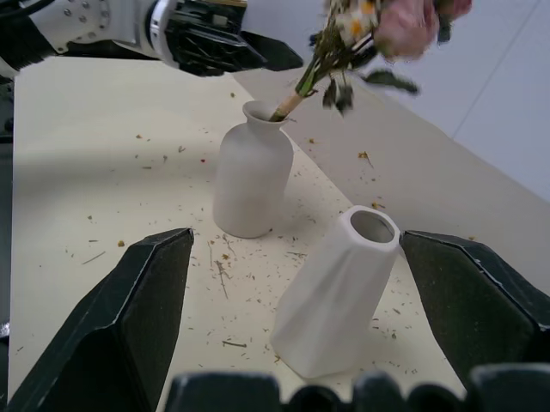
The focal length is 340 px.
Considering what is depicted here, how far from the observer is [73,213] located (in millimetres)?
351

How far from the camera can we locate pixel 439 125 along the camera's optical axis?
2.412ft

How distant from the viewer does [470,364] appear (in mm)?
71

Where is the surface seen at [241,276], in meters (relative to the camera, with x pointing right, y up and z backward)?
(-0.032, -0.072, -0.341)

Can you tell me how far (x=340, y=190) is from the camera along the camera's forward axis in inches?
19.53

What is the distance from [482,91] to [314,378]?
25.24 inches

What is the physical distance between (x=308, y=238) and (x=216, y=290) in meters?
0.14

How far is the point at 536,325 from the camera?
58 millimetres

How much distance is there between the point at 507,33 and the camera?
60.2 centimetres

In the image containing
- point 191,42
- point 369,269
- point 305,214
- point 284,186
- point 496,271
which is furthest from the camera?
point 305,214

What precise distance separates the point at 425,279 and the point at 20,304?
12.06 inches

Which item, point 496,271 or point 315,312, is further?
point 315,312

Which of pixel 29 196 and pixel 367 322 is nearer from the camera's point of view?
pixel 367 322

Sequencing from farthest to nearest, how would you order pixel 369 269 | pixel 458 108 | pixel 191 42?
pixel 458 108, pixel 191 42, pixel 369 269

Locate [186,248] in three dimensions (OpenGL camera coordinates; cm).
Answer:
(-2.4, -1.2, -9.6)

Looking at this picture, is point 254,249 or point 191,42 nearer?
point 191,42

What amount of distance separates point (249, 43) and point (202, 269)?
0.712 ft

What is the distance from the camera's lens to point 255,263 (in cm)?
35.9

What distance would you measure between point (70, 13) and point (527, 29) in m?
0.69

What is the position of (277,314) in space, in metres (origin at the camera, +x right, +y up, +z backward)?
(0.004, -0.093, -0.288)

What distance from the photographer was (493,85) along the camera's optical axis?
0.64 metres

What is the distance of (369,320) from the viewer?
0.803ft

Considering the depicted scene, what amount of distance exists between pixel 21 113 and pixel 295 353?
0.48 m
